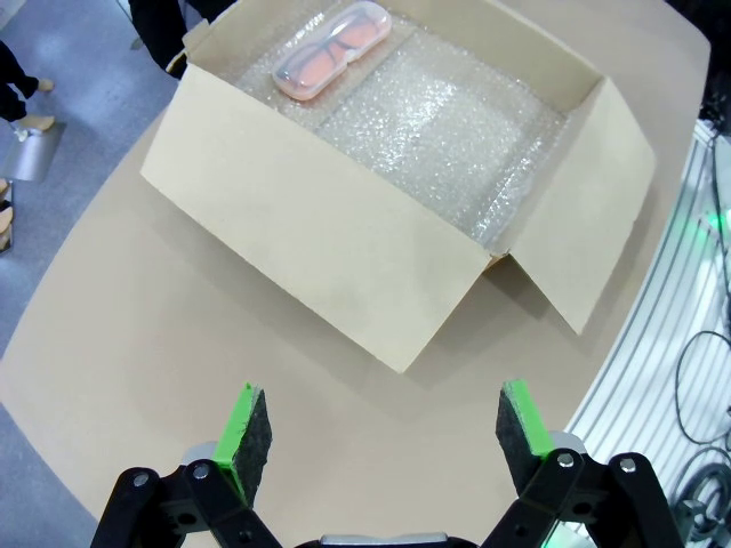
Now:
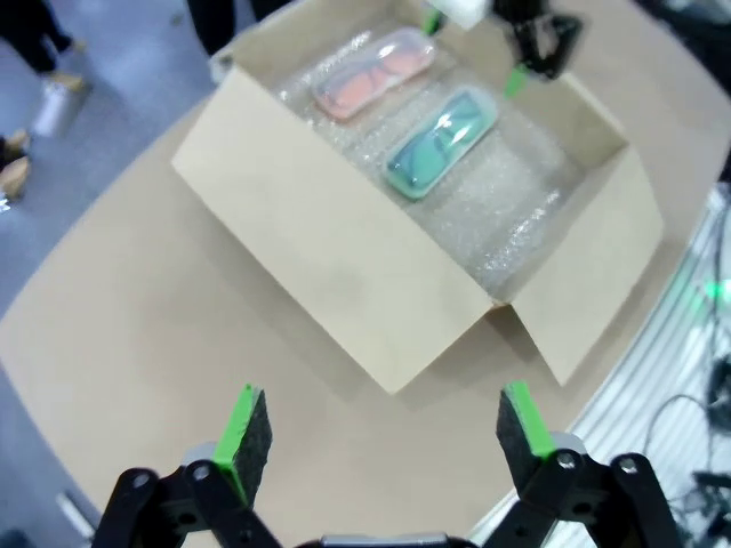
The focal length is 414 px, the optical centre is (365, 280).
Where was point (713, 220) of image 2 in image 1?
[703, 150]
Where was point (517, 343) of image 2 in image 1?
[525, 299]
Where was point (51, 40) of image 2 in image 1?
[18, 88]
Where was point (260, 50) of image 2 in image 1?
[213, 45]
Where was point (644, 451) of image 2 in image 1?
[674, 396]
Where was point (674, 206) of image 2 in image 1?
[662, 138]
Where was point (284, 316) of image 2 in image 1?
[278, 309]
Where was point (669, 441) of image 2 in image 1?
[699, 381]
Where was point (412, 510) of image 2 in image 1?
[444, 493]
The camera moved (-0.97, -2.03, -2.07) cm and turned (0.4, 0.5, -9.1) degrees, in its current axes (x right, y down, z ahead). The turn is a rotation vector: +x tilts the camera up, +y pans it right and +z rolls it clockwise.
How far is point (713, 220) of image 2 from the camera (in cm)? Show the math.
Same point in image 1: (703, 150)
Lens distortion: too large to triangulate
Depth by eye ≈ 63.1 cm
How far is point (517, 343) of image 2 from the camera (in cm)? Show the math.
Same point in image 1: (525, 299)
Lens distortion: too large to triangulate
Depth by eye ≈ 43.5 cm
